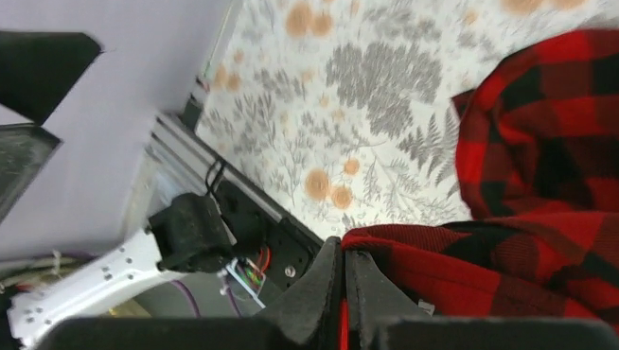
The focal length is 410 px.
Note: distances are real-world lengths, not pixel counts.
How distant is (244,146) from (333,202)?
0.583ft

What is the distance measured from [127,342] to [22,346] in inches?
22.27

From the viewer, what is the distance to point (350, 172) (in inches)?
19.32

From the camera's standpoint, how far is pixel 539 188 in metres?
0.342

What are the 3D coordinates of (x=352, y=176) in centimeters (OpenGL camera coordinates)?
(5.2, -0.2, -48.9)

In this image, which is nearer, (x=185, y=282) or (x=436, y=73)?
(x=436, y=73)

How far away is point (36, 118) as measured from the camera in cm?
27.1

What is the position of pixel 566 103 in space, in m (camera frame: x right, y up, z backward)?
(0.217, 0.061, -0.329)

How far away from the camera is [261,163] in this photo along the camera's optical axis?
585mm

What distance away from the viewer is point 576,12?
1.141 ft

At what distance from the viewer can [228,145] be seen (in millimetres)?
630

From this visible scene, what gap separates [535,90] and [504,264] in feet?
0.787

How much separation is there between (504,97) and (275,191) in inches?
12.39

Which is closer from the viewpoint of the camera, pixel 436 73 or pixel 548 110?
pixel 548 110

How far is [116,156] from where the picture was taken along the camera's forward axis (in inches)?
29.11

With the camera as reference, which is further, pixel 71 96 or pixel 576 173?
pixel 71 96

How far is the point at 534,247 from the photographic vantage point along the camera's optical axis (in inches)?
6.72
